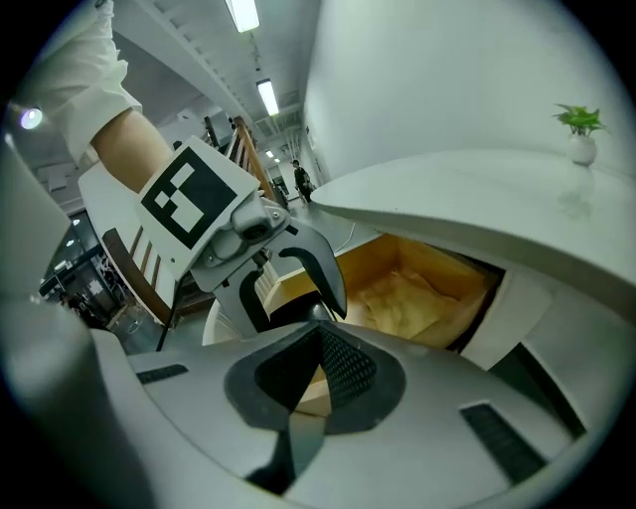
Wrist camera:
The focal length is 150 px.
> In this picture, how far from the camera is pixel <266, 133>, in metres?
Depth: 3.571 m.
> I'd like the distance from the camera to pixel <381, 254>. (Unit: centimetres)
Roughly 36.2 cm from the viewpoint.
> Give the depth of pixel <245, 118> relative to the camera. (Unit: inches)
That's 91.6 in.
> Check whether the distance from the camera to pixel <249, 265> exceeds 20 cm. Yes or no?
No.
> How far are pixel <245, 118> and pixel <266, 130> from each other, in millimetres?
I get 1188 mm.
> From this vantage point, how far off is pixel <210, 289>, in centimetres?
It's about 11.4 cm away.
